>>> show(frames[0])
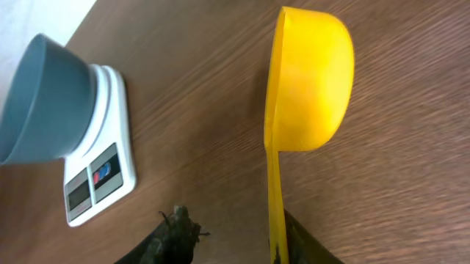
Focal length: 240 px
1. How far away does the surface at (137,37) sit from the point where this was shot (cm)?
36.7 centimetres
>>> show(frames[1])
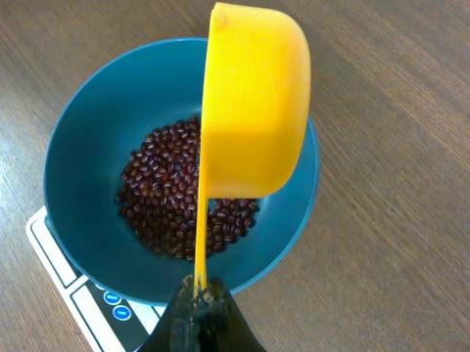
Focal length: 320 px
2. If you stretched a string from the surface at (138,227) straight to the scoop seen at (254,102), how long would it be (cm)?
17.7 centimetres
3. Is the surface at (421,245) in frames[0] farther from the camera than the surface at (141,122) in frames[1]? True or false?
false
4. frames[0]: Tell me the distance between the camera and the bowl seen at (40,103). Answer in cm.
24.6 centimetres
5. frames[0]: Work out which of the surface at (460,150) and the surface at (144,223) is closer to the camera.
the surface at (460,150)
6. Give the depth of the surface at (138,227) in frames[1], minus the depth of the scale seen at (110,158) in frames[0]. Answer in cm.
-5.2 centimetres
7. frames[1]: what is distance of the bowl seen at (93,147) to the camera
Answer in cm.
22.7 centimetres
